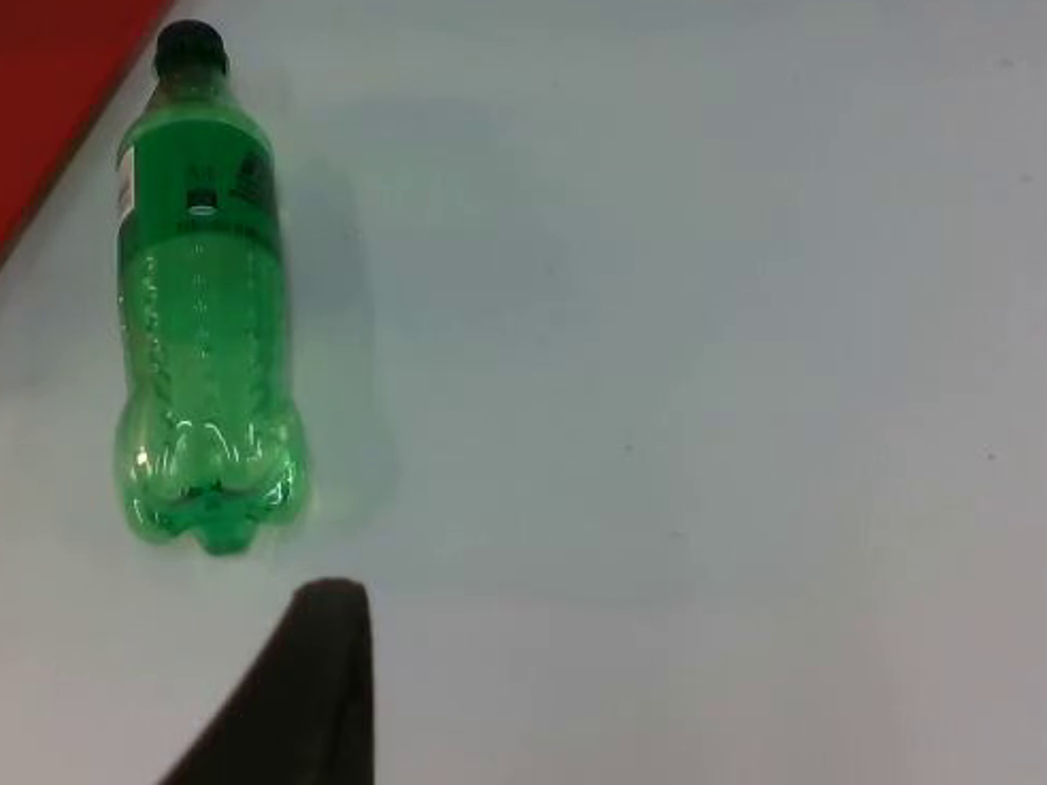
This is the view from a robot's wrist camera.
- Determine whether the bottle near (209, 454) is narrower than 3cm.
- No
